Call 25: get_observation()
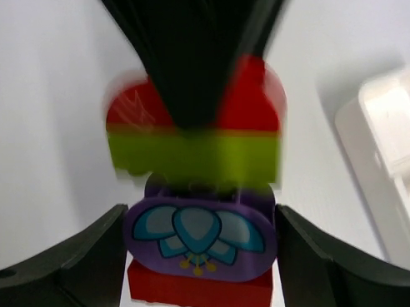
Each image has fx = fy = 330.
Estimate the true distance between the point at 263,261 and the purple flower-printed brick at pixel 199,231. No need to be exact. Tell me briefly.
~27 mm
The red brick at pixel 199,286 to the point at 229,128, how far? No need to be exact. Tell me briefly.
68 mm or so.
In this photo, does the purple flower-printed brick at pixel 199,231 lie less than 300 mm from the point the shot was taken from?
Yes.
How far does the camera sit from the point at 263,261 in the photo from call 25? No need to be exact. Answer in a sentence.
It's about 123 mm away.
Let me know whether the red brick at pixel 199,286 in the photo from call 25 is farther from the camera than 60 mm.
Yes.
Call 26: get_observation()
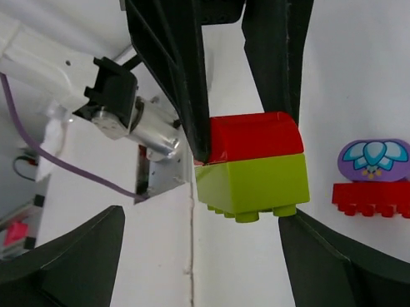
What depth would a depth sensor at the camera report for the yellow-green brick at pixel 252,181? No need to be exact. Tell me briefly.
Maybe 120 mm.
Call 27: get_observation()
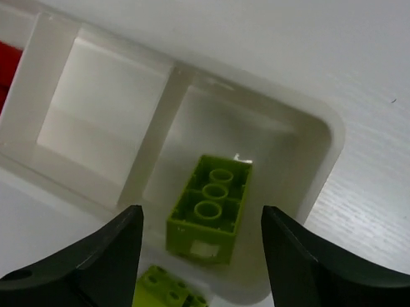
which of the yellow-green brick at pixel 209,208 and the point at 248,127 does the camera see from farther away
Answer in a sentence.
The point at 248,127, it's more distant.
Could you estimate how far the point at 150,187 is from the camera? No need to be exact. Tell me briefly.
214 mm.
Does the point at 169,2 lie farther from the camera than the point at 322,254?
Yes.
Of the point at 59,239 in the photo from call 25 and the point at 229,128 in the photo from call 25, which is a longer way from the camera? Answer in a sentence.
It's the point at 59,239 in the photo from call 25.
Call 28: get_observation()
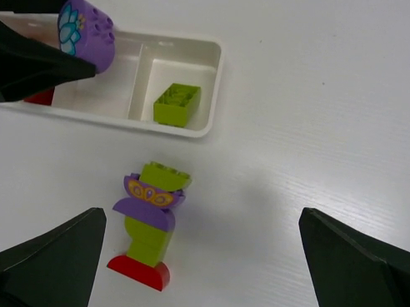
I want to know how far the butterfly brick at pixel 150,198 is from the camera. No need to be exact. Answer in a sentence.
It's roughly 334 mm from the lens.
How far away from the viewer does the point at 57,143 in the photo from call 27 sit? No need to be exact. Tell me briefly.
227 mm.
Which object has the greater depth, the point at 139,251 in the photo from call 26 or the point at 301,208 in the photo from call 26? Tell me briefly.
Farther: the point at 139,251 in the photo from call 26
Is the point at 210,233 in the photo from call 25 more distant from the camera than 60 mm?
Yes.
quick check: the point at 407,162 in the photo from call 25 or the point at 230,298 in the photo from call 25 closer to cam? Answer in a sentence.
The point at 230,298 in the photo from call 25 is closest.
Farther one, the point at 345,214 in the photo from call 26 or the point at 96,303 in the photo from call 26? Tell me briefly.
The point at 345,214 in the photo from call 26.
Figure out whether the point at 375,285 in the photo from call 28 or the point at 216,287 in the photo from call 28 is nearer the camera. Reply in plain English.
Should be the point at 375,285 in the photo from call 28.
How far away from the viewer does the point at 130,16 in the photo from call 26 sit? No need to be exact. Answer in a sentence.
Its depth is about 161 mm.
